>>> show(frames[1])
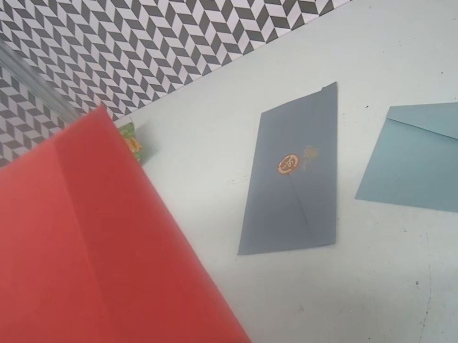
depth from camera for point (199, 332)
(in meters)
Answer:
0.107 m
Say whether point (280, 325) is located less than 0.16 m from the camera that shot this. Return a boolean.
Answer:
false
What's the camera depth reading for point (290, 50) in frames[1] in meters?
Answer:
0.526 m
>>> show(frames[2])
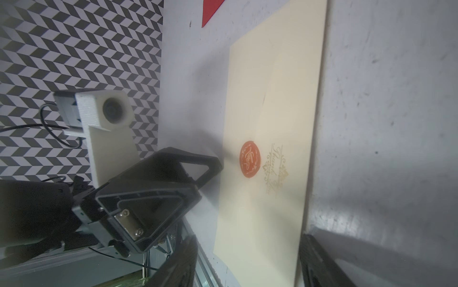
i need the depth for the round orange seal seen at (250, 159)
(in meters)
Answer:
0.136 m
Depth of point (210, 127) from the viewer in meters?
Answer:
0.198 m
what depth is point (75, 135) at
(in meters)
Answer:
0.151 m
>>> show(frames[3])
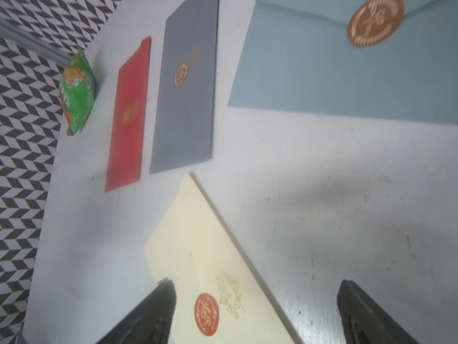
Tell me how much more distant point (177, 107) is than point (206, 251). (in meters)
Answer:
0.071 m
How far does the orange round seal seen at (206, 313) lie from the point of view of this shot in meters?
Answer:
0.157 m
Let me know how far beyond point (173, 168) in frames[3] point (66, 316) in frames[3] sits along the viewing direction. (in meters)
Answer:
0.119 m
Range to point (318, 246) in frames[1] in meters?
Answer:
0.297 m
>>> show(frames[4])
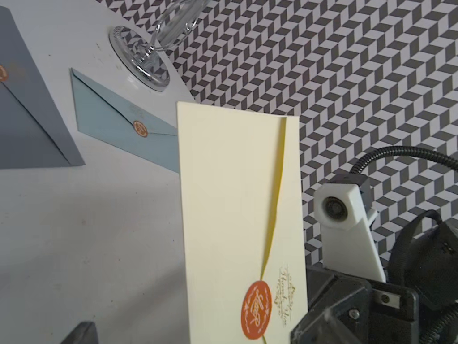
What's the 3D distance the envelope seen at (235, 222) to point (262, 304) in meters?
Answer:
0.051 m
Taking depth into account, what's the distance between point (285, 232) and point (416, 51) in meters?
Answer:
0.649 m
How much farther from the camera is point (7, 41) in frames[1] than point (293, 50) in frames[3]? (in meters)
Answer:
0.558 m
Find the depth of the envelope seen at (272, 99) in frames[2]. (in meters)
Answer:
0.116 m
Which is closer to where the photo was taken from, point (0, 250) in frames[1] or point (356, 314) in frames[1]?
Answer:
point (0, 250) in frames[1]
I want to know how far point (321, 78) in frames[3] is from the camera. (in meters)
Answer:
0.128 m
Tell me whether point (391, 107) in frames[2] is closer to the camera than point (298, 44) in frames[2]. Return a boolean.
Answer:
true
